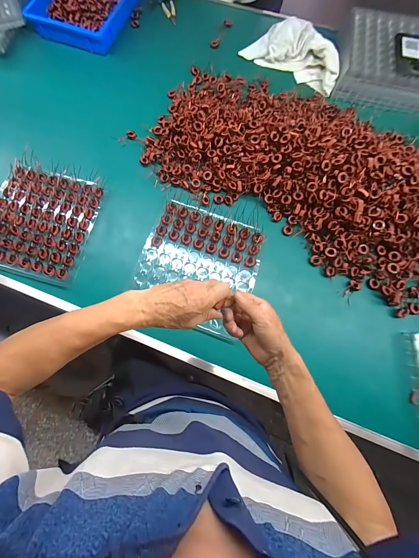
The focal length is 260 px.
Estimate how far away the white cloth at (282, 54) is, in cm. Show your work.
Opposite edges: (238, 51), (330, 94)
Real size ≈ 32.5 cm
Size in pixels = √((330 - 238)² + (94 - 51)²) = 102 px
Depth = focal length · real size / size in pixels = 260 · 32.5 / 102 = 82.8 cm
